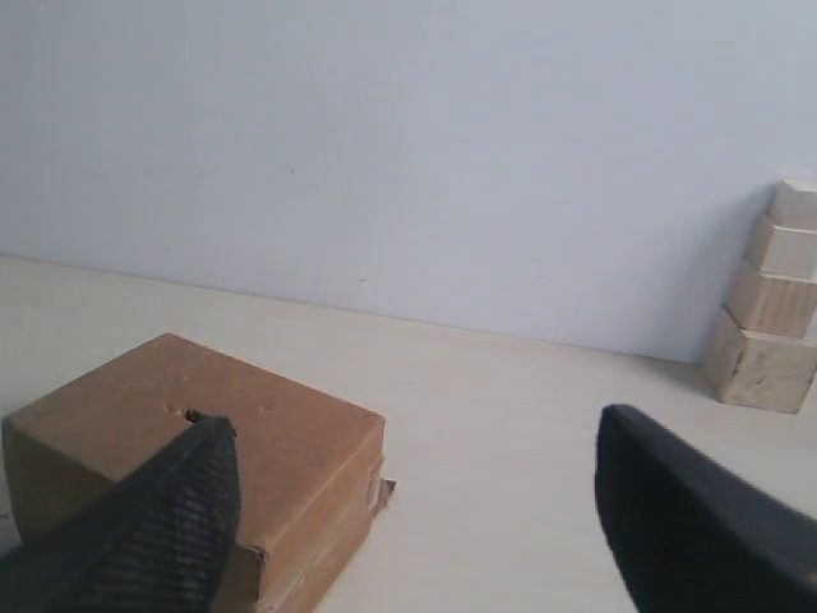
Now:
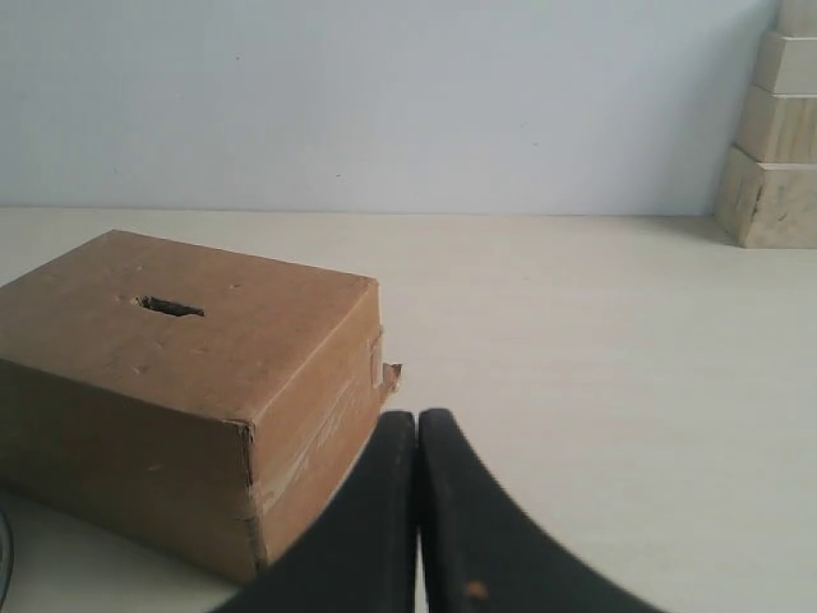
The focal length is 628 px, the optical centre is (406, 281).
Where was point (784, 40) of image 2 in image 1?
[773, 227]
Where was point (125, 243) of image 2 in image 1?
[176, 348]
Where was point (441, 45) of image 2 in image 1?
[470, 186]
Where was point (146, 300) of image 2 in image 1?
[189, 413]
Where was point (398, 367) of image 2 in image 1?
[393, 484]
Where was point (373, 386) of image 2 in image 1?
[368, 508]
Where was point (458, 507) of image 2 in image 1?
on the gripper
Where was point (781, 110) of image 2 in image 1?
[766, 288]
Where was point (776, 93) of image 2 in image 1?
[763, 272]
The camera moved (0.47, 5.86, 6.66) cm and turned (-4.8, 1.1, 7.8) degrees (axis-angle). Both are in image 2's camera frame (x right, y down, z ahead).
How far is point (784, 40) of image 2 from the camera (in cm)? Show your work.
In image 1: (773, 227)
Lens distortion: small
Without the rotation = (773, 227) rotated by (4.8, -1.1, -7.8) degrees = (748, 126)
Parallax in y = 126 - 40 = 86 px
Pixels from centre = 126 - 281 = -155 px
Depth = (focal length * move down - pixels from centre * move ahead) / parallax = (628 * 5.86 - (-155) * 6.66) / 86 = (3680.08 - (-1032.3)) / 86 = 4712.38 / 86 = 54.8 cm
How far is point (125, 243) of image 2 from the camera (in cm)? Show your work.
In image 1: (176, 348)
Lens distortion: small
Without the rotation = (176, 348) rotated by (4.8, -1.1, -7.8) degrees = (172, 327)
Parallax in y = 327 - 243 = 84 px
Pixels from centre = 327 - 281 = 46 px
Depth = (focal length * move down - pixels from centre * move ahead) / parallax = (628 * 5.86 - 46 * 6.66) / 84 = (3680.08 - 306.36) / 84 = 3373.72 / 84 = 40.2 cm
